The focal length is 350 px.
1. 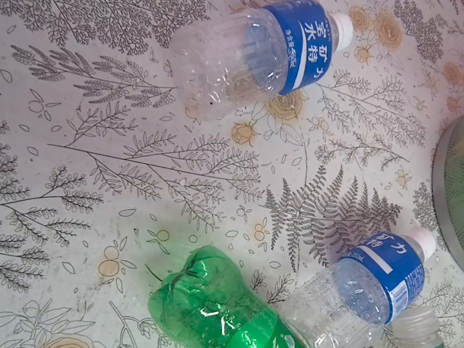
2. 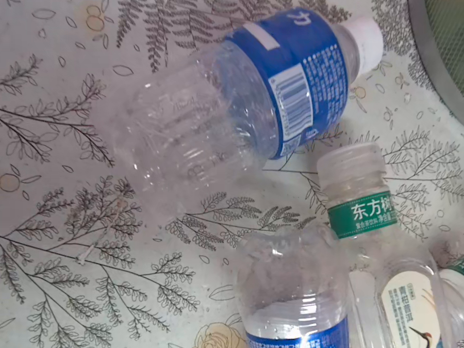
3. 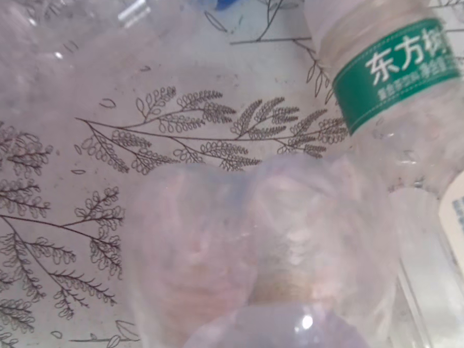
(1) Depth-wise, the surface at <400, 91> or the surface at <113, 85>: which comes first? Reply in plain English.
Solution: It looks like the surface at <400, 91> is nearer.
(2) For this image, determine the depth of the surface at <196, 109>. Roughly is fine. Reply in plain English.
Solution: Its depth is about 15 cm.
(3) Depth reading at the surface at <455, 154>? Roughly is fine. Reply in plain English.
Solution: The surface at <455, 154> sits about 9 cm away.
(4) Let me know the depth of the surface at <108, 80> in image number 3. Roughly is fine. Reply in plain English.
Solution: Somewhere near 15 cm.
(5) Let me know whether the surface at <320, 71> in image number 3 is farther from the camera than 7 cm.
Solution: yes
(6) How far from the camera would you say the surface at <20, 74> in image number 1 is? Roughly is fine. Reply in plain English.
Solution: 27 cm, roughly.
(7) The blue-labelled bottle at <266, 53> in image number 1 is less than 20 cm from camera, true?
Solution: no
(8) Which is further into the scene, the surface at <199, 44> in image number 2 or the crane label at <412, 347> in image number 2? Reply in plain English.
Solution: It would be the surface at <199, 44> in image number 2.
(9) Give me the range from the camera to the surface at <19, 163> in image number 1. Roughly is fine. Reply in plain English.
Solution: 25 cm, roughly.
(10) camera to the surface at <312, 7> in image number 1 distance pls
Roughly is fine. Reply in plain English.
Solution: Looks like 29 cm.
